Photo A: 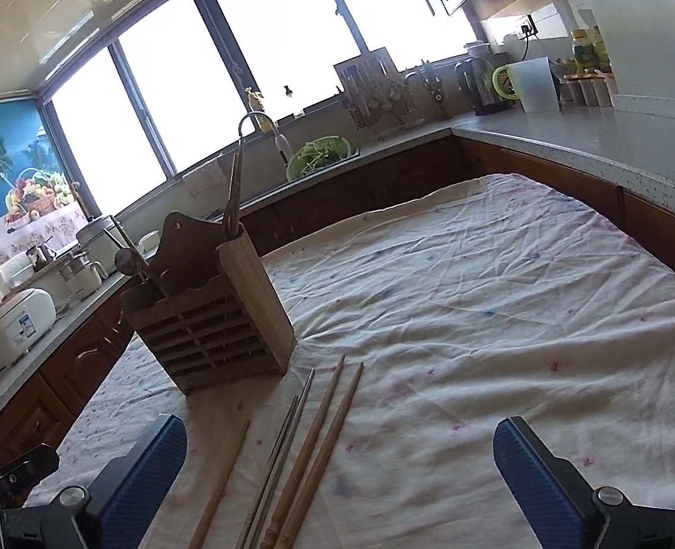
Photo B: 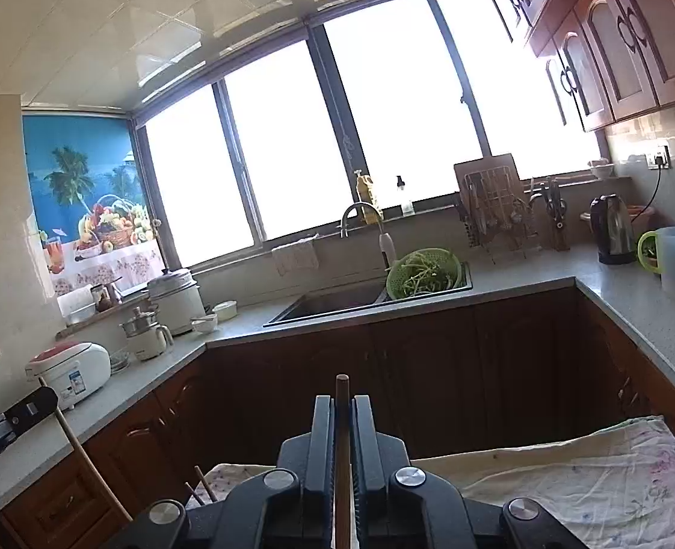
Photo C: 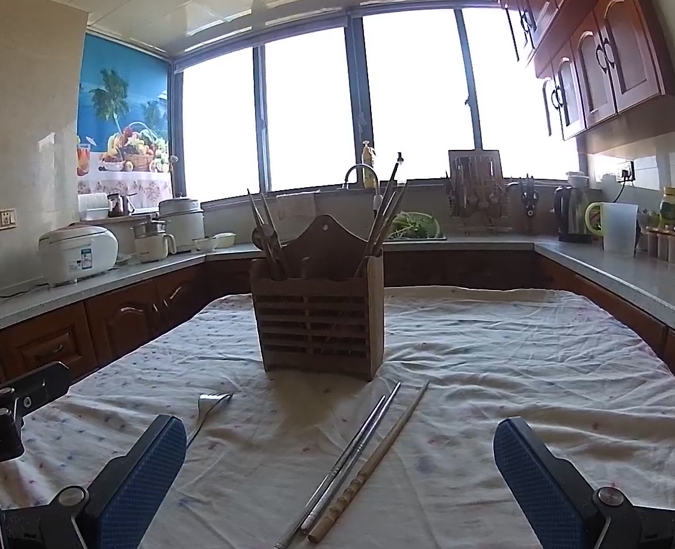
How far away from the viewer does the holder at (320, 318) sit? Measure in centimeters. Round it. The camera is 41 cm from the holder at (320, 318).
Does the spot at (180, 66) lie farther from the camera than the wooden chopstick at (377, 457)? Yes
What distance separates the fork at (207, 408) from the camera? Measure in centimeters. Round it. That's 34 cm.
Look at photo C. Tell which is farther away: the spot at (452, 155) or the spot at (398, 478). That's the spot at (452, 155).
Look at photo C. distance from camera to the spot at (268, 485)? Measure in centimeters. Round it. Somewhere near 23 cm.
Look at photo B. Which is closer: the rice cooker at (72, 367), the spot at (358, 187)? The nearer one is the rice cooker at (72, 367).
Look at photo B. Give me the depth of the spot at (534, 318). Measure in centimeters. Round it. 106 cm.
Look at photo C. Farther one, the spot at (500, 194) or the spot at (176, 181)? The spot at (176, 181).
